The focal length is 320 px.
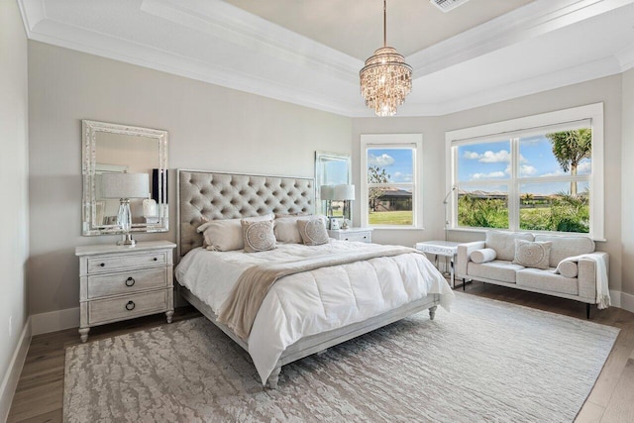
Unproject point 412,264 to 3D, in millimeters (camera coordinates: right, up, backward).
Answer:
(893, -500, -3018)

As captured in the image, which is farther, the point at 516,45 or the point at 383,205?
the point at 383,205

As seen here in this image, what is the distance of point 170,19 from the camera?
2.95 meters

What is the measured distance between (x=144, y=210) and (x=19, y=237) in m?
1.08

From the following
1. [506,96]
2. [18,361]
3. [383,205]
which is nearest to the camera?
[18,361]

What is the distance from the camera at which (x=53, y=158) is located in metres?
3.02

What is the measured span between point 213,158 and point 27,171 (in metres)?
1.74

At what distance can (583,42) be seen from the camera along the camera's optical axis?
10.9 feet

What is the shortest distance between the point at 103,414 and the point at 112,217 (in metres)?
1.99

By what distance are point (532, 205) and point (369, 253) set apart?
311 cm

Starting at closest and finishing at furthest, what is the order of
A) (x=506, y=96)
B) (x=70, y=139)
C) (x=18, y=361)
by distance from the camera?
(x=18, y=361) < (x=70, y=139) < (x=506, y=96)

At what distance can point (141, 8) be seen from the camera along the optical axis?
110 inches

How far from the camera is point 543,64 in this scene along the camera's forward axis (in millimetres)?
3863

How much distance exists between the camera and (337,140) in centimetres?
534

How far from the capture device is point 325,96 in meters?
4.96

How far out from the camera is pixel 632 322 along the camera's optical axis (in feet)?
10.7

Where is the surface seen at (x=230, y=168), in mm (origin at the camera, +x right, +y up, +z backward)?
(-1110, 546, -4137)

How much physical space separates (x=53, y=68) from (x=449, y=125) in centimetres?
520

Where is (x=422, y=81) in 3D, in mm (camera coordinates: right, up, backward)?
(1429, 1758, -4375)

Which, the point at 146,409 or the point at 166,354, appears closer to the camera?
the point at 146,409

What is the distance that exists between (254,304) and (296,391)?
619 millimetres

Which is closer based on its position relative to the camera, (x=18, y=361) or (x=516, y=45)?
(x=18, y=361)

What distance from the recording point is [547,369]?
235 cm
